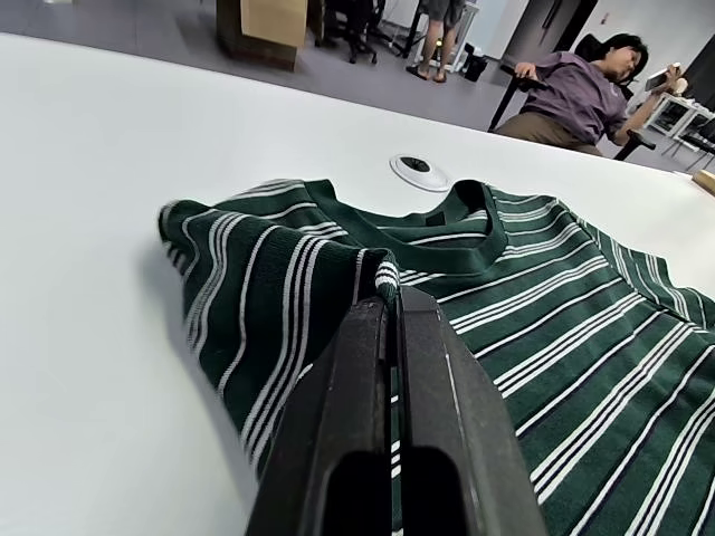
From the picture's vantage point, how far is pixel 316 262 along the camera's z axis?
118 mm

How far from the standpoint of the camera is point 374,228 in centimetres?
20.8

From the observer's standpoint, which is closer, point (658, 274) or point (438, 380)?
point (438, 380)

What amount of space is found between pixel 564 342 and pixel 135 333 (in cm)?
22.8

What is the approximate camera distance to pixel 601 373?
20.1cm

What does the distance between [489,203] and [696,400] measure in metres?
0.187

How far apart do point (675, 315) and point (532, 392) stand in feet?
0.637

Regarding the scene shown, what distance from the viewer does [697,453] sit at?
181 millimetres

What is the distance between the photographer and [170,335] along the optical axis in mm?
146

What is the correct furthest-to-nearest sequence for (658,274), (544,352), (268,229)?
1. (658,274)
2. (544,352)
3. (268,229)

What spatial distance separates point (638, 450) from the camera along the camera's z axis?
0.172 meters

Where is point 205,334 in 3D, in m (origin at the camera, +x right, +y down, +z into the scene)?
(-0.067, 0.019, 0.136)

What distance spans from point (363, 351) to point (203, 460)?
0.301 feet

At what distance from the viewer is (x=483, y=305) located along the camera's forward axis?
20.6 centimetres

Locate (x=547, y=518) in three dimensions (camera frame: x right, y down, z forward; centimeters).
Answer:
(7.0, 9.2, 13.4)

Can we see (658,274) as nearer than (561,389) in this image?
No

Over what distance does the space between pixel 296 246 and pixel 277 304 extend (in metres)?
0.023

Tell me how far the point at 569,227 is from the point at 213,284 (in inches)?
12.33

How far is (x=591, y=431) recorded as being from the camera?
16.9cm

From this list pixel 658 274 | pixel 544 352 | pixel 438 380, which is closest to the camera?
pixel 438 380

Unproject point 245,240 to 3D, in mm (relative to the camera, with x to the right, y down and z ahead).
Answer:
(-51, -19, 138)

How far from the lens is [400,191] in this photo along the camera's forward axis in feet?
0.988

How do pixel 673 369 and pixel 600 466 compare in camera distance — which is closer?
pixel 600 466
